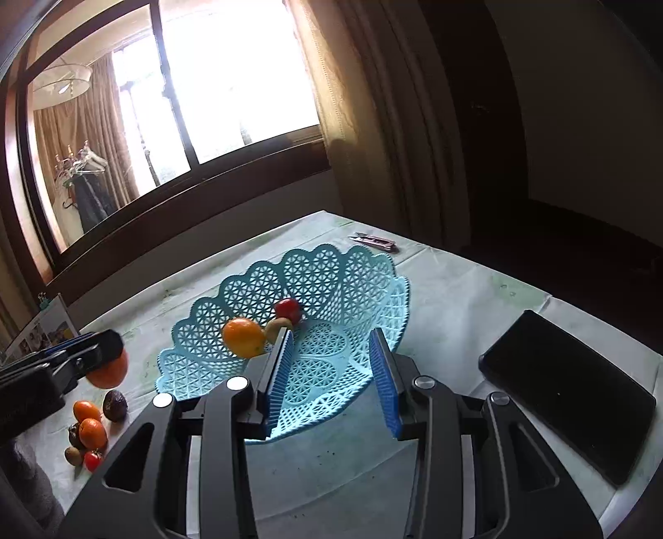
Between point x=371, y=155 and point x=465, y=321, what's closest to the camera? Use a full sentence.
Of point x=371, y=155 and point x=465, y=321, the camera is closer to point x=465, y=321.
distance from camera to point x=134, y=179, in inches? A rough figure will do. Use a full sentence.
The scene depth at point x=134, y=179 is 26 in.
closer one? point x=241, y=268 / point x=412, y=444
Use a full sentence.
Weighing point x=241, y=268 against point x=412, y=444 for camera distance, the nearer is point x=412, y=444.
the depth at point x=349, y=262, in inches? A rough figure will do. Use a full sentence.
The depth of point x=349, y=262 is 10 in.
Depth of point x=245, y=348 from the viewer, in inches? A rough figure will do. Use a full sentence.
The distance between the lens and point x=245, y=348 is 9 in.
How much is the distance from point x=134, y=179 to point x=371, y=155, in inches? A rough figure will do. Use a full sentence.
The distance of point x=134, y=179 from point x=371, y=155 is about 33 in.
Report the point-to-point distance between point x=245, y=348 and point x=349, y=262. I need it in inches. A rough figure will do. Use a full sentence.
The Euclidean distance from point x=245, y=348 to point x=349, y=262 measures 5 in.
